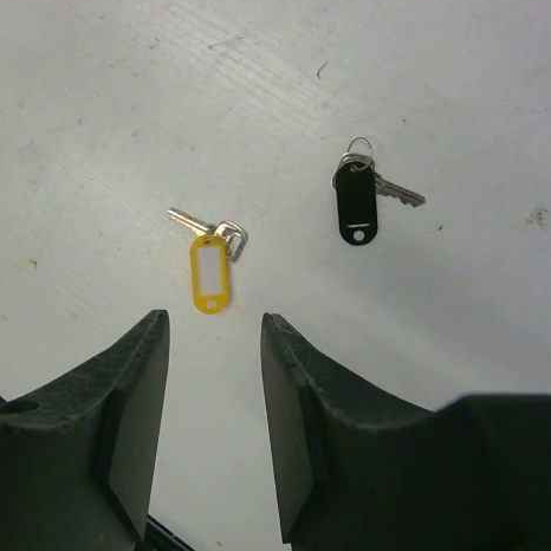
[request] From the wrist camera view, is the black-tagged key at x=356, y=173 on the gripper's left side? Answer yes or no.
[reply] No.
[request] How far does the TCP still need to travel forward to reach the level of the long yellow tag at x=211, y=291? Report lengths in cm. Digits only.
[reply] 9.1
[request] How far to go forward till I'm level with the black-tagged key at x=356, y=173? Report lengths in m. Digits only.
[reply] 0.130
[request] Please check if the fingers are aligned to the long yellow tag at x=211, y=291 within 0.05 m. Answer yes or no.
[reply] No.
